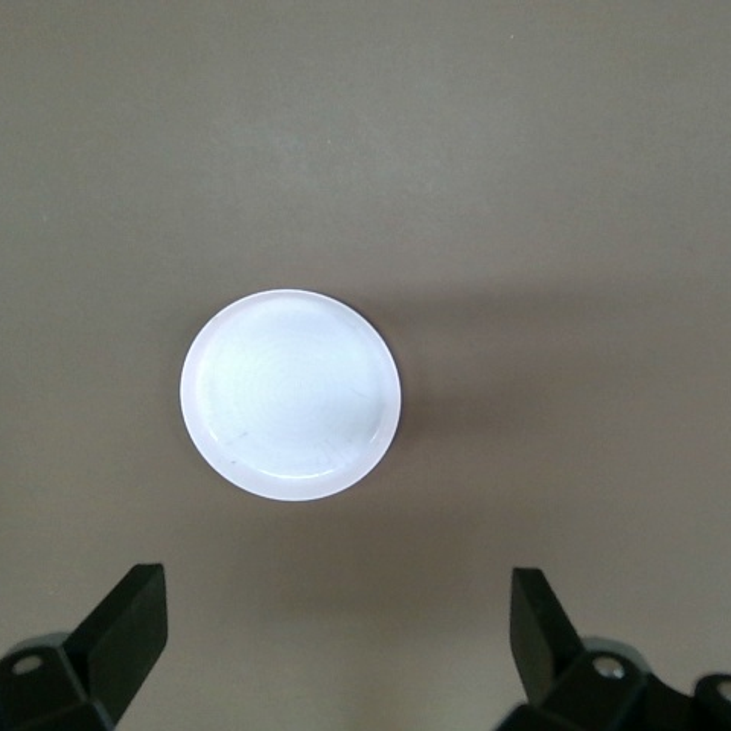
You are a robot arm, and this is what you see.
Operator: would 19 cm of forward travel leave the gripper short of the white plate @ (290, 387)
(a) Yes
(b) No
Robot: (a) Yes
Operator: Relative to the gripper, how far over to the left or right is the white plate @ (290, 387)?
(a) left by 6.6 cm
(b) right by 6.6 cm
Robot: (a) left by 6.6 cm
